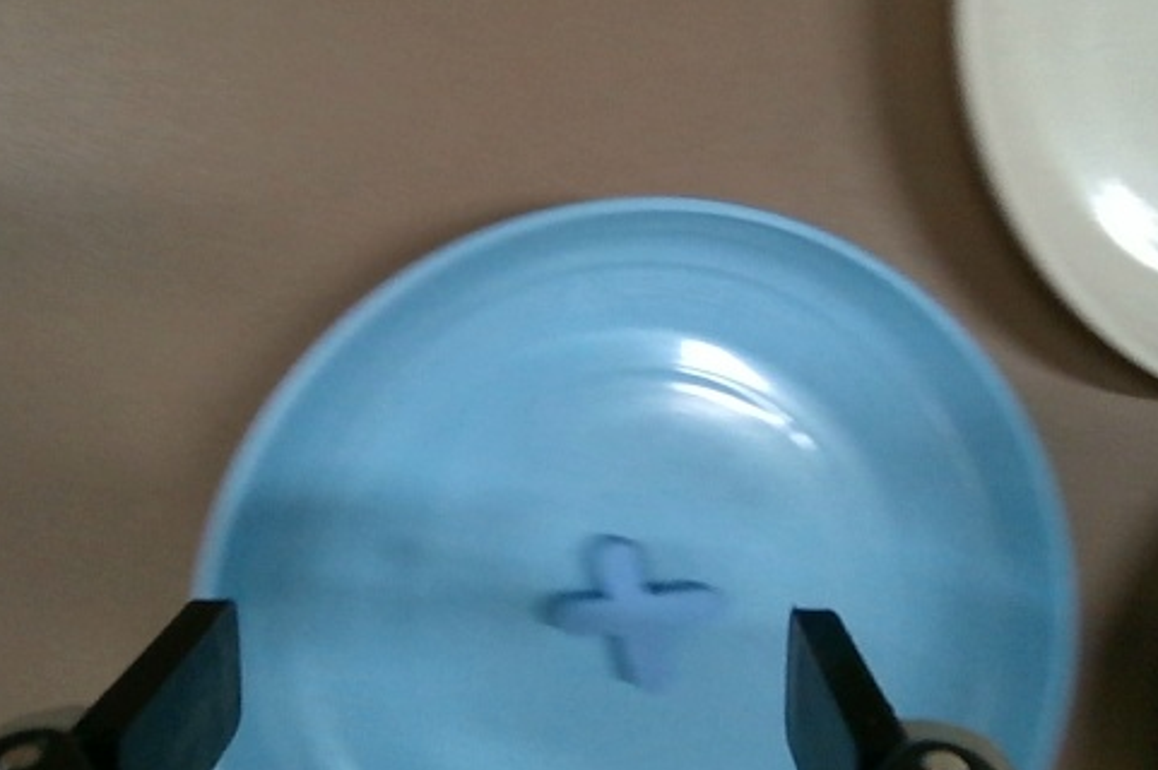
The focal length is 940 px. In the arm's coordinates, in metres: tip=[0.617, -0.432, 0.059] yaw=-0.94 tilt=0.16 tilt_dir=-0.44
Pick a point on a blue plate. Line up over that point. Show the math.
Blue plate: pixel (526, 523)
Going straight down, the gripper lands at: (495, 560)
Error right in the picture ≈ 0.007 m
Error up in the picture ≈ 0.008 m
Picture right, in the arm's axes = (cos(yaw), sin(yaw)) = (cos(-0.94), sin(-0.94)) = (0.590, -0.808)
Picture up, in the arm's axes = (-sin(yaw), cos(yaw)) = (0.808, 0.590)
Move = error right × picture right + error up × picture up = 0.007 × (0.590, -0.808) + 0.008 × (0.808, 0.590) = (0.011, -0.001) m
Target = tip + move = (0.617, -0.432) + (0.011, -0.001) = (0.628, -0.433) m
Length of the move = √(0.011² + (-0.001)²) = 0.011 m
Lined up to begin with (within 0.02 m)? 0.011 < 0.02, so yes
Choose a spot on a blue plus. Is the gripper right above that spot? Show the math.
Blue plus: pixel (631, 612)
Going straight down, the gripper lands at: (495, 560)
Error right in the picture ≈ 0.032 m
Error up in the picture ≈ -0.012 m
Picture right, in the arm's axes = (cos(yaw), sin(yaw)) = (cos(-0.94), sin(-0.94)) = (0.590, -0.808)
Picture up, in the arm's axes = (-sin(yaw), cos(yaw)) = (0.808, 0.590)
Move = error right × picture right + error up × picture up = 0.032 × (0.590, -0.808) + (-0.012) × (0.808, 0.590) = (0.009, -0.033) m
Target = tip + move = (0.617, -0.432) + (0.009, -0.033) = (0.626, -0.465) m
Length of the move = √(0.009² + (-0.033)²) = 0.034 m
Lined up (within 0.02 m)? 0.034 ≥ 0.02, so no
